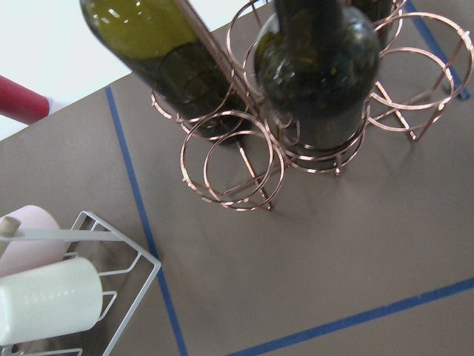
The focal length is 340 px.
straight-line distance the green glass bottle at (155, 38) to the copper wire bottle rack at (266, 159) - 19.2 cm
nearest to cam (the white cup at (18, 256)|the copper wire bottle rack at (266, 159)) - the white cup
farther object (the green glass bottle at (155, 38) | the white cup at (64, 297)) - the white cup
